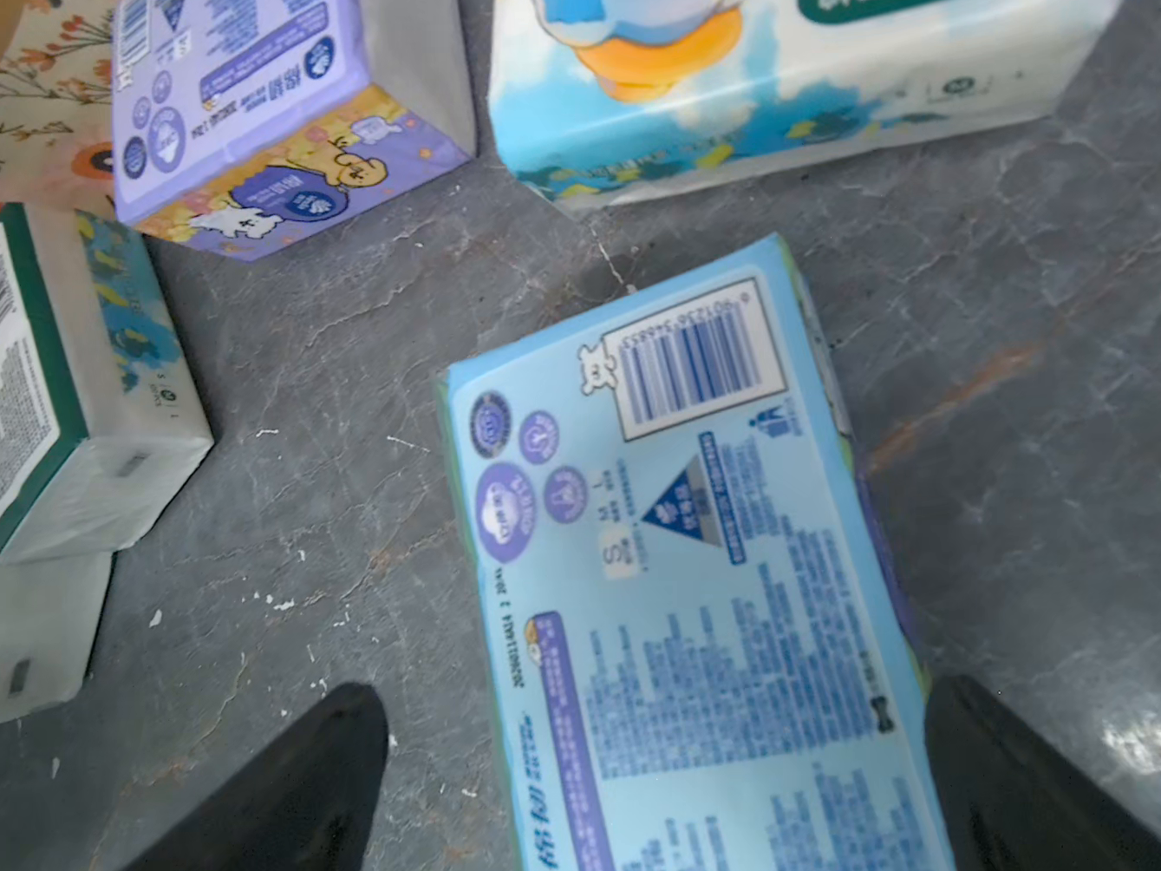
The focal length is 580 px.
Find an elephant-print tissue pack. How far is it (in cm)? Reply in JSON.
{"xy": [750, 16], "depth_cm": 13.0}
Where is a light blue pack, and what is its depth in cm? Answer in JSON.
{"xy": [709, 673], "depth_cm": 11.9}
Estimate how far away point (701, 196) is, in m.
0.194
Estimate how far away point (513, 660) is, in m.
0.138
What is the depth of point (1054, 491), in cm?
14.8
